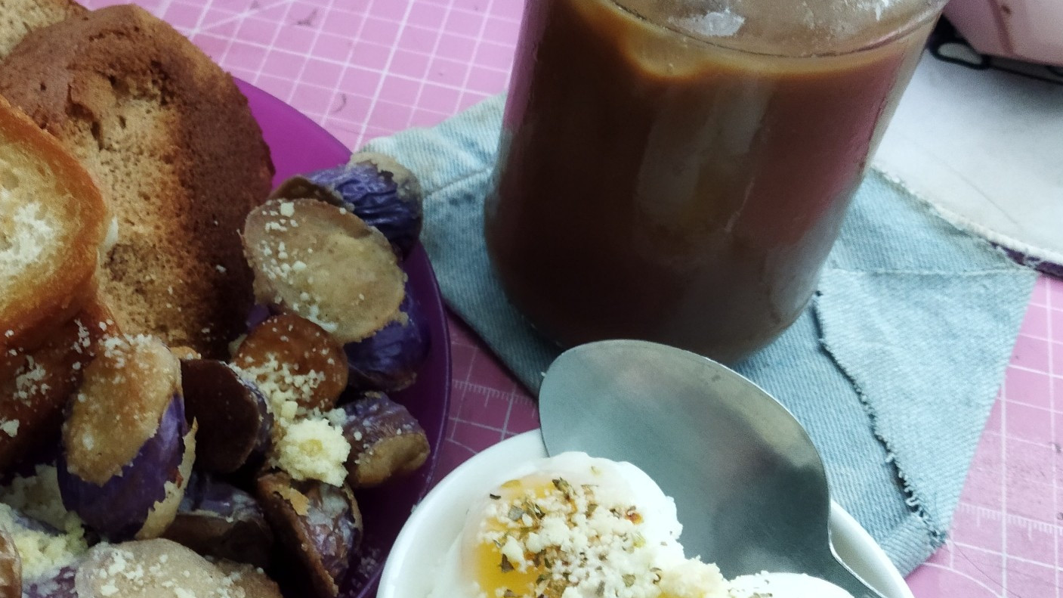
> Say whether the glass mason jar is located less than 660 mm from the camera that shot this.
Yep.
> From this vantage point, how far off is the denim cloth napkin? (in mm) No need to be exact.
396 mm.
> Distance between the glass mason jar at x=725, y=24 and the banana bread slice at x=152, y=163 please
(in mm) No need to be exact.
117 mm.
> Find the distance between the banana bread slice at x=152, y=163 and the camera. (in mm) No need to be exact.
380 mm.
> What's the camera-distance offset of the spot at x=469, y=104 beyond the spot at x=560, y=222? (in mm) No need to be exact.
75 mm.
> Depth to the spot at x=754, y=10, please. (in mm) No need to be exact.
328 mm.
> Along the viewing direction, how far away is the spot at x=5, y=364? (in mm) No need to be exact.
354 mm.
> How far do you reckon the spot at x=469, y=104 is from the denim cloth napkin at x=832, y=360? (in mm) No need to be exact.
108 mm.
